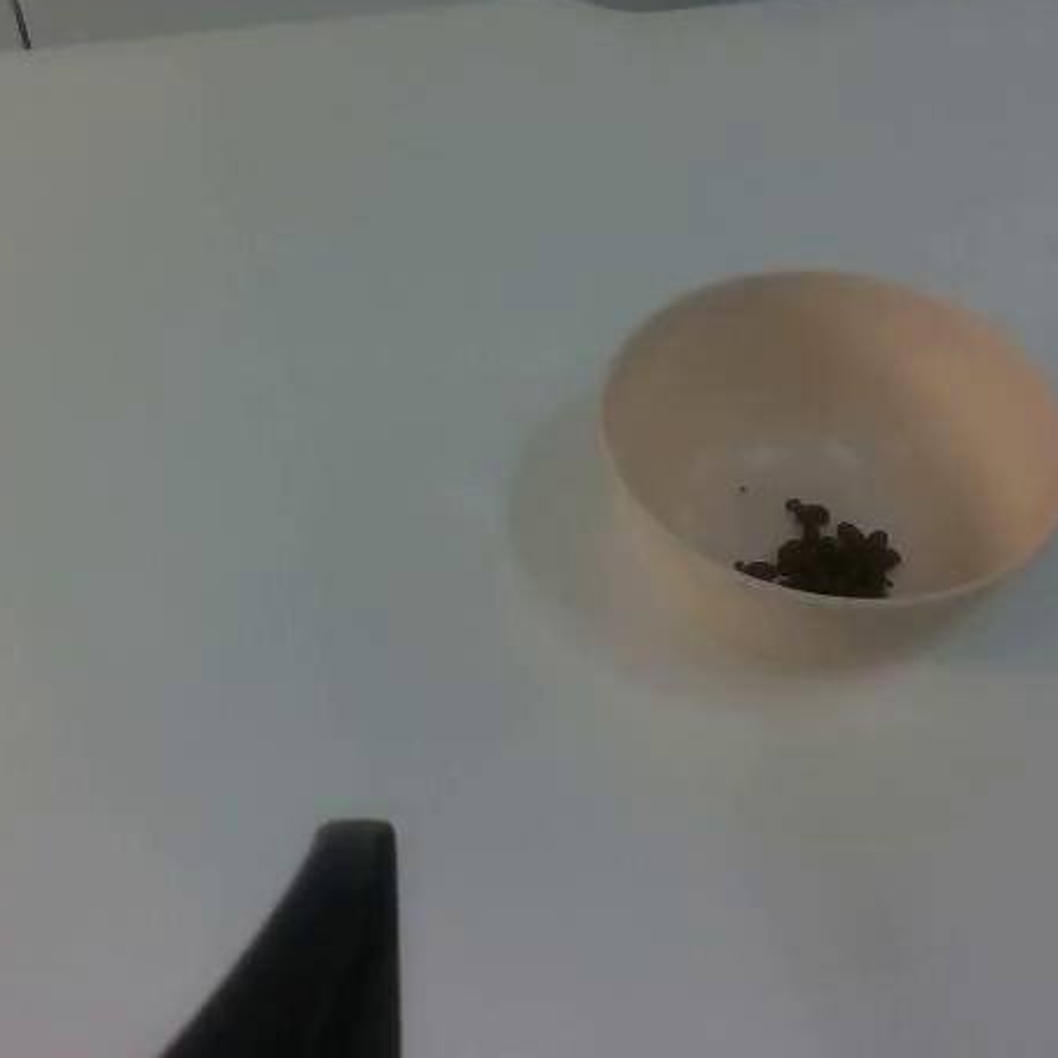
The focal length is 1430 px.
Question: Measure the width of the bowl from the image.
Answer: 5.6 inches.

Question: the depth at the bowl?
Answer: 20.2 inches.

